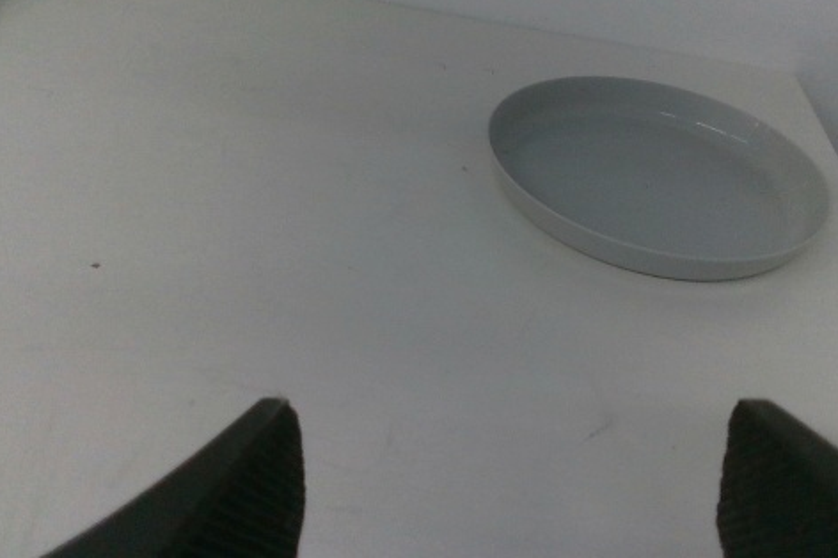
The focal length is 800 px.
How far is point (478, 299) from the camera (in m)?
0.346
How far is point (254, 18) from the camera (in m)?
0.555
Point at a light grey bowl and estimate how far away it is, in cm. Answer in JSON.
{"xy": [647, 173], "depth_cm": 45.2}
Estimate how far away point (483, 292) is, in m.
0.350
